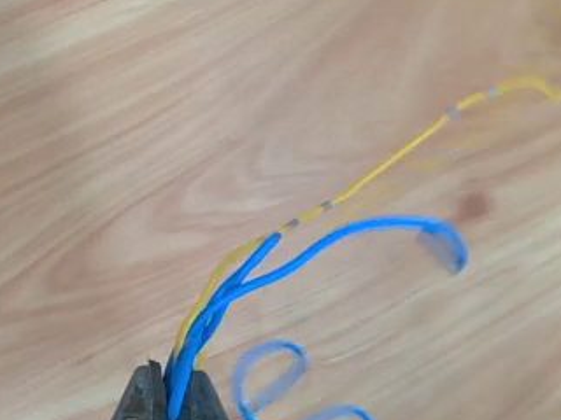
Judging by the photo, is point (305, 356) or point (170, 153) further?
point (305, 356)

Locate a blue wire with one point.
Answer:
(337, 235)

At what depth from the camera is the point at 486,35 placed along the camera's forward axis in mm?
321

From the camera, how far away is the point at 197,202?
275mm

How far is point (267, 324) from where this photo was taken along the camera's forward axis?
0.290 m

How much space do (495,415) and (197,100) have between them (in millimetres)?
191

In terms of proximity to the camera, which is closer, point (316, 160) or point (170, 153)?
point (170, 153)

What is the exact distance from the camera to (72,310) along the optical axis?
0.847 feet

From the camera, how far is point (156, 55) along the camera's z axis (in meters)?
0.266

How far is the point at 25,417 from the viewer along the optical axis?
0.253 m

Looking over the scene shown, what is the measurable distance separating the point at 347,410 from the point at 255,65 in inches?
5.54

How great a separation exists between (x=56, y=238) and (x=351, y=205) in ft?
0.374

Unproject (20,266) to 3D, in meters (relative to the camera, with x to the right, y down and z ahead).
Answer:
(-0.089, 0.019, 0.250)

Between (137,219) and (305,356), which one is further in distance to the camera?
(305,356)

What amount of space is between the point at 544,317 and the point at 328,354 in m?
0.105

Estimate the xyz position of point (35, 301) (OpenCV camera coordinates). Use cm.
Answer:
(-8.5, 3.2, 25.3)

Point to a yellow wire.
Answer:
(405, 151)

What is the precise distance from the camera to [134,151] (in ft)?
0.868

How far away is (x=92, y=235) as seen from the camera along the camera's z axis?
26.0 centimetres
